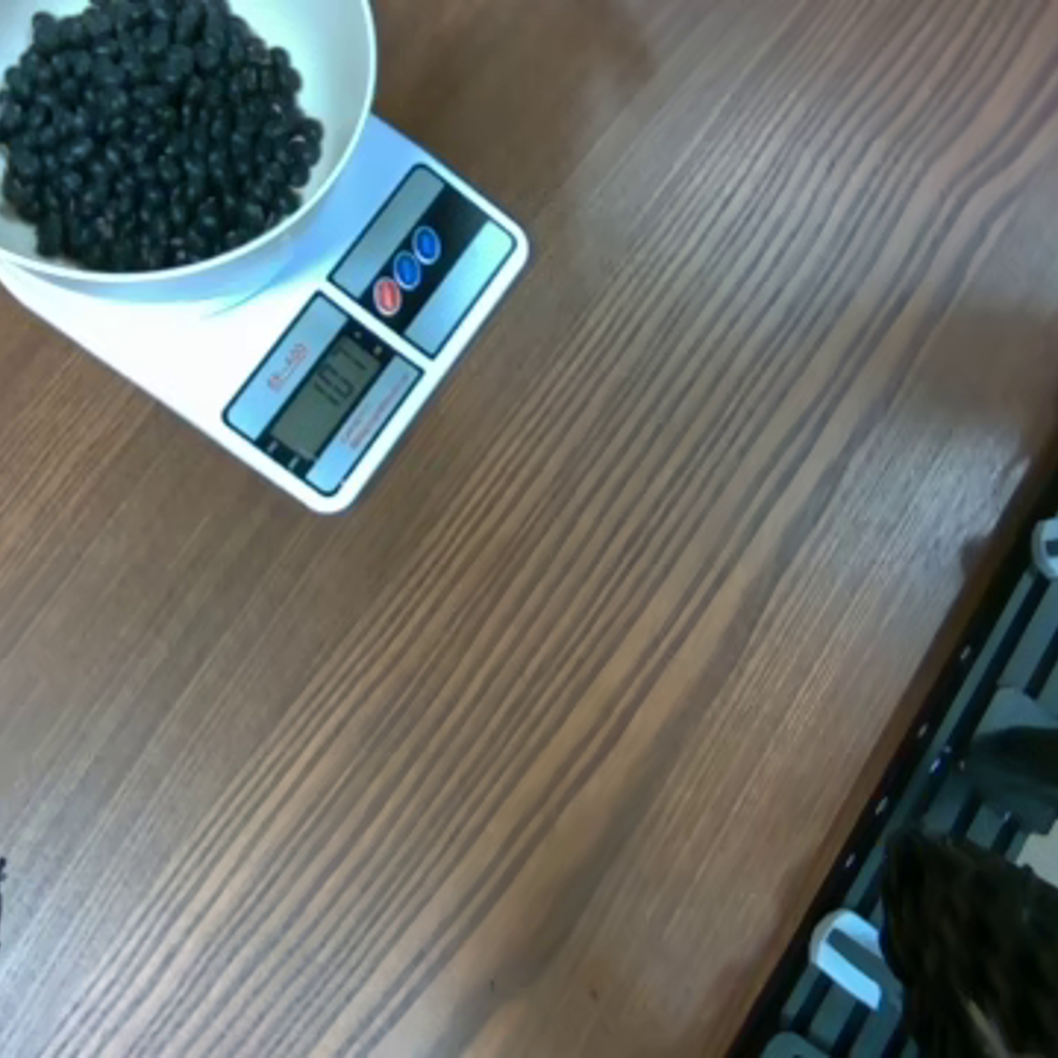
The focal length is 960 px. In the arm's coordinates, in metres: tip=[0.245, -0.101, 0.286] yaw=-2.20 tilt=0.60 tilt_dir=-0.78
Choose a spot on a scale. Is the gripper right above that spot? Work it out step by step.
Scale: pixel (298, 371)
Where the gripper would land: (380, 715)
Error right in the image ~ -0.037 m
Error up in the image ~ 0.136 m
Image right, in the arm's axes = (cos(yaw), sin(yaw)) = (cos(-2.20), sin(-2.20)) = (-0.589, -0.808)
Image up, in the arm's axes = (-sin(yaw), cos(yaw)) = (0.808, -0.589)
Move = error right * image right + error up * image up = -0.037 * (-0.589, -0.808) + 0.136 * (0.808, -0.589) = (0.132, -0.050) m
New position = tip + move = (0.245, -0.101) + (0.132, -0.050) = (0.377, -0.151) m
Distance to move = sqrt(0.132**2 + (-0.050)**2) = 0.141 m
Lined up (within 0.02 m)? 0.141 >= 0.02, so no
